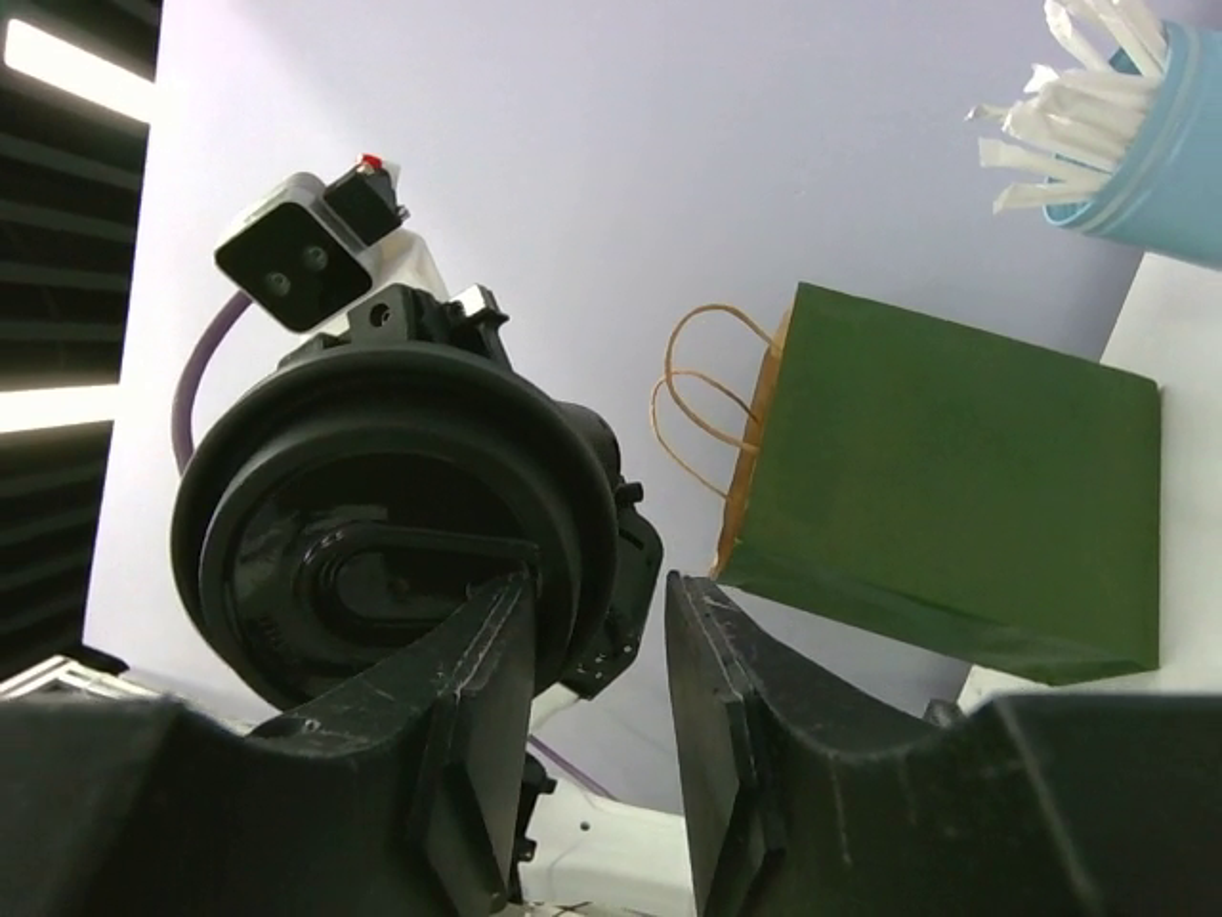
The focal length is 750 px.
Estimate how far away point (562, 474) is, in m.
0.14
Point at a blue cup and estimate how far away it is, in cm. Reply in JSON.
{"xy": [1159, 205], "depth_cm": 37.2}
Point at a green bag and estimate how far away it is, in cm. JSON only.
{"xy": [944, 491], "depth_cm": 49.3}
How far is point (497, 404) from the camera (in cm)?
14.0
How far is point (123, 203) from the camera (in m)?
2.29
